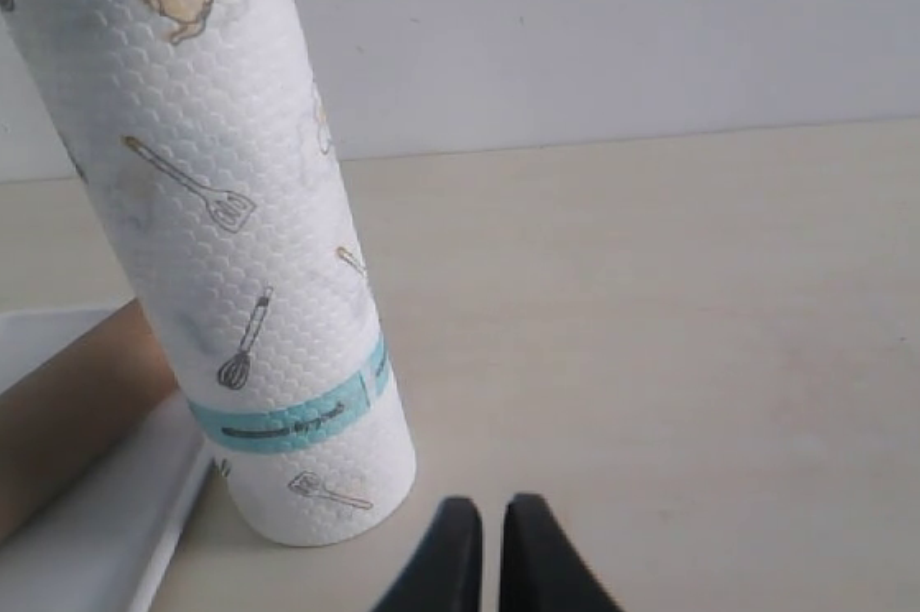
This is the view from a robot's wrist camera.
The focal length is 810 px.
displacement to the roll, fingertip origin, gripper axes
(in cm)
left by 8.0 / up by 0.8 / forward by 15.1
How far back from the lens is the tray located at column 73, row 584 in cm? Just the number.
34.0
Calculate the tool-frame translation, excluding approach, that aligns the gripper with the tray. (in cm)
left by 17.3 / down by 14.3
